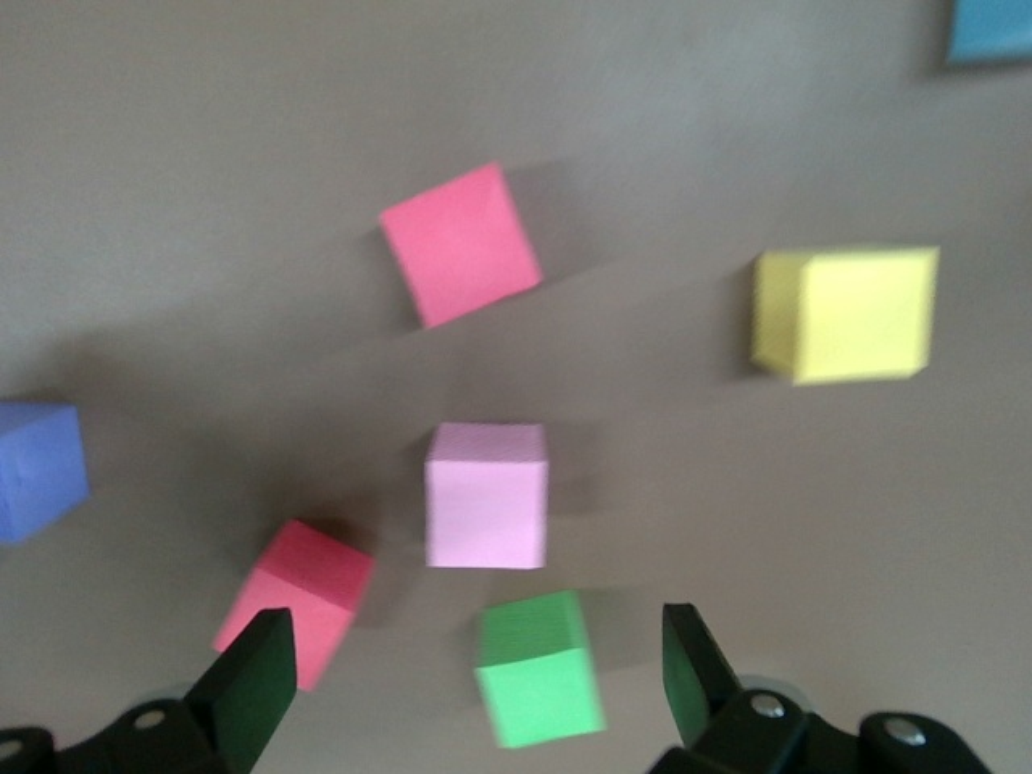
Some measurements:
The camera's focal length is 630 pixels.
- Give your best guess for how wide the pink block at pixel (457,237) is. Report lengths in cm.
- 5.9 centimeters
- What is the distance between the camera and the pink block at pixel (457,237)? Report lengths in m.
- 0.292 meters
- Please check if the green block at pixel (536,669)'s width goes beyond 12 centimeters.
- no
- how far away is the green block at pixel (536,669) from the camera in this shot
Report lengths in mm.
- 357 millimeters
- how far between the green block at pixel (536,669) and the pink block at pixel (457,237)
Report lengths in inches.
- 9.6 inches
